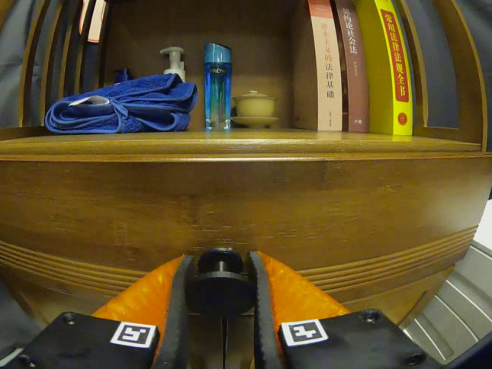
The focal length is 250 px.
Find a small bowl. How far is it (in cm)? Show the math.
Position in the image: (254, 104)
Edge pixels: (234, 102), (274, 104)
Apparent size = sqrt((274 - 234)**2 + (104 - 102)**2) = 40 px
True size ~ 7.4 cm
Depth = focal length * true size / apparent size = 250 * 7.4 / 40 = 46.2 cm
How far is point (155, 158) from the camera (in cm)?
15.3
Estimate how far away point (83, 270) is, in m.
0.16
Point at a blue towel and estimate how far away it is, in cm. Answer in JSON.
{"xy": [146, 104], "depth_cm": 26.7}
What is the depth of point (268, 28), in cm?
48.8
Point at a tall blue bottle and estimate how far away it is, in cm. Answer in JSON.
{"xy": [217, 52], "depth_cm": 43.1}
